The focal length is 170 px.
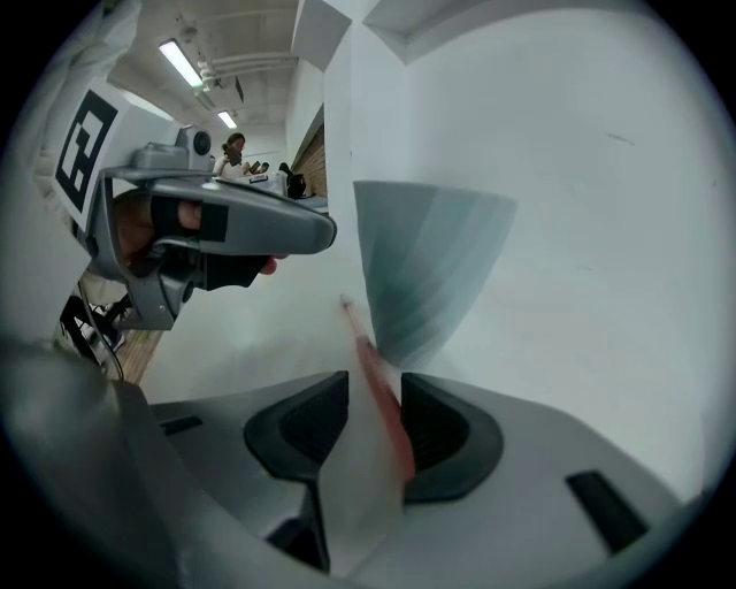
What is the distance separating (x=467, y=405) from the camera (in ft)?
0.18

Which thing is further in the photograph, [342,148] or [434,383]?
[342,148]

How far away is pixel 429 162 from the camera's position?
0.43 metres

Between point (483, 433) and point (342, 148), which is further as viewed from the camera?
point (342, 148)

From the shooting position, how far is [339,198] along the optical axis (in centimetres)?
60.5

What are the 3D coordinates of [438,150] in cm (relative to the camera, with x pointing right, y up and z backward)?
(18.1, 39.0, -38.7)

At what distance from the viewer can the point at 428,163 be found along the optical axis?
1.433 feet

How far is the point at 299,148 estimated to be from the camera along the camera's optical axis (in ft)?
5.34

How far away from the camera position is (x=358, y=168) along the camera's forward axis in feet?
1.53

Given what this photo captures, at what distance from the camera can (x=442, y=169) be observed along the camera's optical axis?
404mm

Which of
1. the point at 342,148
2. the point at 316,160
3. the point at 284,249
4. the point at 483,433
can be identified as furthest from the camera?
the point at 316,160

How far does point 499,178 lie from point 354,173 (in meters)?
0.40

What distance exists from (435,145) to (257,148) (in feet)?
15.78

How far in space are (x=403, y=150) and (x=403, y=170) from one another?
70mm

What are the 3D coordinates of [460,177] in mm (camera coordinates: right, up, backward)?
(221, 286, -368)

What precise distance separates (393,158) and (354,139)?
5.55 inches

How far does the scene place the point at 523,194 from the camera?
254 mm

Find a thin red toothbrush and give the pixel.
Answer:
(380, 396)
